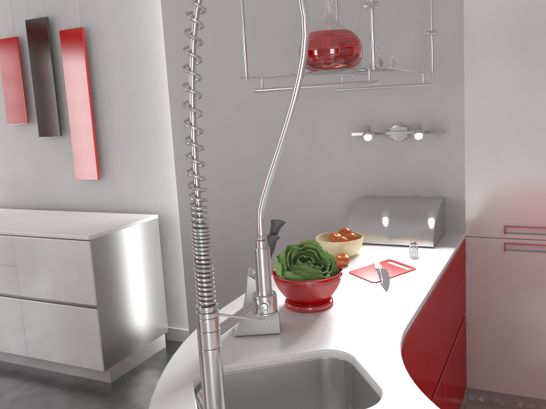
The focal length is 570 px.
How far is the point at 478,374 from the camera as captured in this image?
9.18 feet

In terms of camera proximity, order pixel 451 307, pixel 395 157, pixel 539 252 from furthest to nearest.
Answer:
pixel 395 157 → pixel 539 252 → pixel 451 307

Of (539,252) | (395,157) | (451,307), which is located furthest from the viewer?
(395,157)

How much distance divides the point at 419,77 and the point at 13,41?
2875 mm

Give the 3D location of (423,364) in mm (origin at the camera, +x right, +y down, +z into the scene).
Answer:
(493, 524, 1870)

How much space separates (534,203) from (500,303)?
1.65ft

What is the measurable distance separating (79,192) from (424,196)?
2.46 metres

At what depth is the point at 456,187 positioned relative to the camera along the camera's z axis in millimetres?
2682

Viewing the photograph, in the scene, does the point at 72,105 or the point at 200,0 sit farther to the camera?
the point at 72,105

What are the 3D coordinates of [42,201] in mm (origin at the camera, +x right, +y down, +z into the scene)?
(-1687, -20, 4218)

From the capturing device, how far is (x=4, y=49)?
159 inches

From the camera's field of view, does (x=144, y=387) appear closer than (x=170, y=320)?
Yes

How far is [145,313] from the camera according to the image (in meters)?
3.59

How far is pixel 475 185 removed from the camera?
2.64 metres

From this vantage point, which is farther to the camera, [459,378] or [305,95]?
[305,95]

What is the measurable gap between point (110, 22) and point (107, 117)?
23.9 inches

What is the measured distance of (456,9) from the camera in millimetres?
2538

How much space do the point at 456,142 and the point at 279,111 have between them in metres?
0.93

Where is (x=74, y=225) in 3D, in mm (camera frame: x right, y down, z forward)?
(-1206, 124, 3495)

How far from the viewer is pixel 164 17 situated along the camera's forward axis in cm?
323

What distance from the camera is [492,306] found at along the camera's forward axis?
2.71 m

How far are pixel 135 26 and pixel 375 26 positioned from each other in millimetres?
1634

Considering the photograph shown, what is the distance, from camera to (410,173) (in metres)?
2.77
